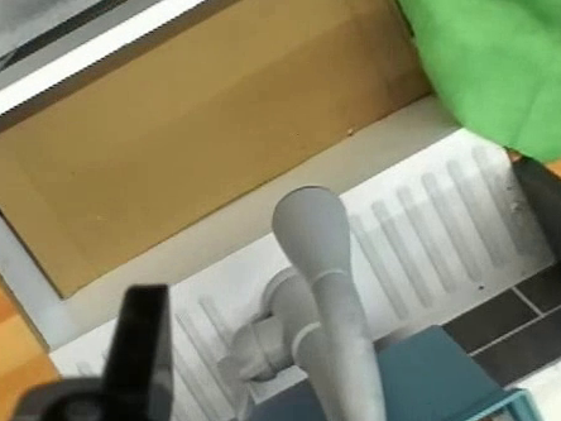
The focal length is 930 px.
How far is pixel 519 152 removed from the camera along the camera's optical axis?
0.604 meters

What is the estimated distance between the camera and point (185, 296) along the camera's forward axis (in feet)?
2.021

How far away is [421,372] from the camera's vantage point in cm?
53.0

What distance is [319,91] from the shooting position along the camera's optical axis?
2.249 feet

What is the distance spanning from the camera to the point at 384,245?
0.620 meters

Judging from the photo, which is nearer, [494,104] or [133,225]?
[494,104]

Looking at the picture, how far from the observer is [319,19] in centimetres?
66.2

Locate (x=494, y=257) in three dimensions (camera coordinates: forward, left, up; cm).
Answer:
(62.9, -14.5, -3.2)

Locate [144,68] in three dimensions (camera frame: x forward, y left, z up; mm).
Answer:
(656, 96, 100)

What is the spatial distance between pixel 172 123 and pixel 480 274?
0.244 m

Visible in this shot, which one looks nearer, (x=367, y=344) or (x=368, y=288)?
(x=367, y=344)

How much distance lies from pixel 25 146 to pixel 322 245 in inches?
12.14

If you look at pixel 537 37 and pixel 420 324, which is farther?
pixel 420 324

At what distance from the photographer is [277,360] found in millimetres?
572

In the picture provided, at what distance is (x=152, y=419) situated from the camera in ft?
0.371

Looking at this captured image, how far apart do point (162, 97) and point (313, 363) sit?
0.811ft

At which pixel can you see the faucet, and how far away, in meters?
(337, 352), 0.396 meters

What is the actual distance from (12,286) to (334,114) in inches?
10.37
